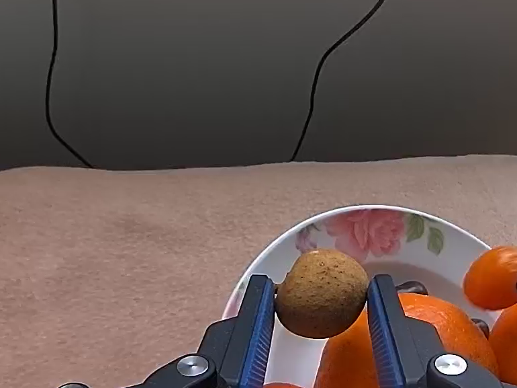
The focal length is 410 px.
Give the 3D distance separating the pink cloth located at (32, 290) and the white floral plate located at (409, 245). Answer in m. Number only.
0.185
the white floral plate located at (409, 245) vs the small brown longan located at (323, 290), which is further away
white floral plate
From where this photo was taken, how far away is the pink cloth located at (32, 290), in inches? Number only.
5.7
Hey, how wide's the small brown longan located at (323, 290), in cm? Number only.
2.4
